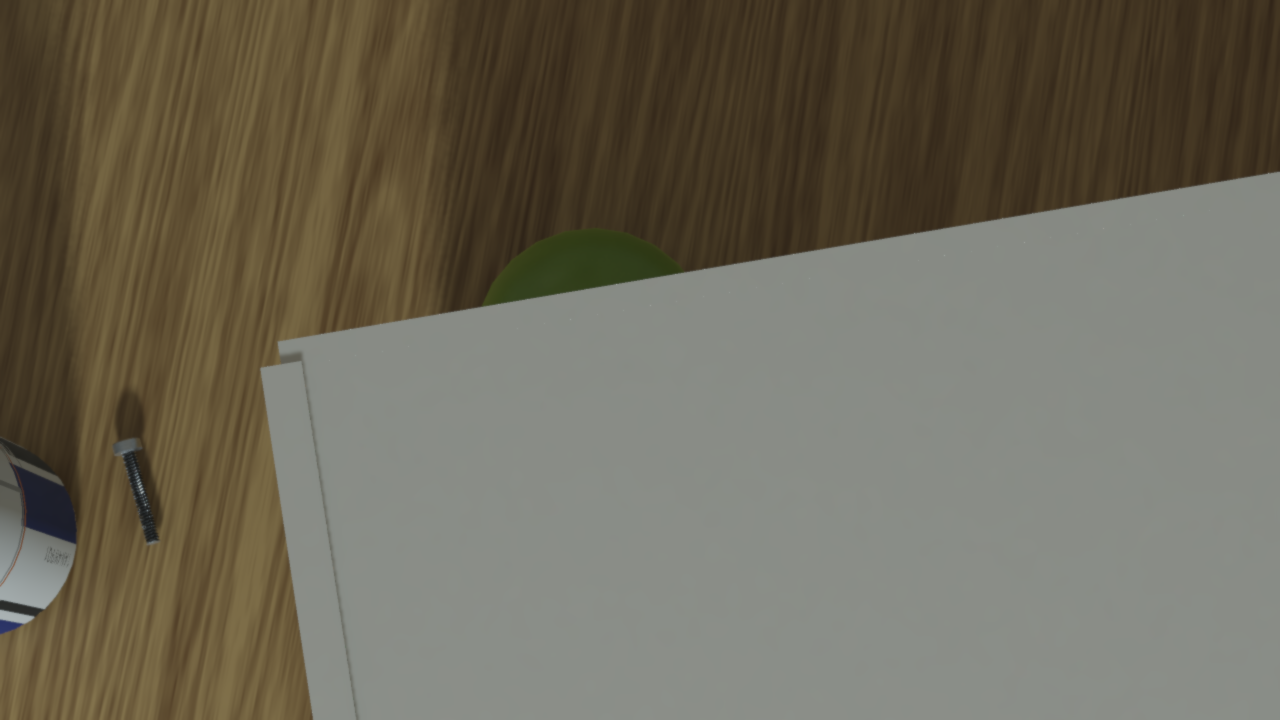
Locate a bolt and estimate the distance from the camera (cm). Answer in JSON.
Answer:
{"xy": [137, 486], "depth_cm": 65.2}

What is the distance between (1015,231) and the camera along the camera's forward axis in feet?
1.18

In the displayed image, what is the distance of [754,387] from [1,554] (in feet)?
0.93

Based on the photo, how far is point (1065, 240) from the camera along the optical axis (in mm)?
360

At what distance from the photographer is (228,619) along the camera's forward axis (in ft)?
2.14

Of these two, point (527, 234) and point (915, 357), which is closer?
point (915, 357)

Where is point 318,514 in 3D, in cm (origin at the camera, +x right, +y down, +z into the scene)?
(-4.6, 2.2, 35.4)

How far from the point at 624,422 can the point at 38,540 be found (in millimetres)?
295

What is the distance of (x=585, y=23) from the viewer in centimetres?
67.7

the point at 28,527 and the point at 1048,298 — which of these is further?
the point at 28,527

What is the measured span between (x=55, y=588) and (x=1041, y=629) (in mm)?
360

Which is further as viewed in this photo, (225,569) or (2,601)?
(225,569)

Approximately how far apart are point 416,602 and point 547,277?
267 millimetres

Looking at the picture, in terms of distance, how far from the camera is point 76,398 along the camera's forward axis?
26.00 inches

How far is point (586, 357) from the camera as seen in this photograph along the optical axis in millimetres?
358

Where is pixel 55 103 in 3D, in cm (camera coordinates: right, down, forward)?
(-16.1, -7.0, 67.3)

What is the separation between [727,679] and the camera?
35.1cm

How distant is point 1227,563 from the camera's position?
35.3cm
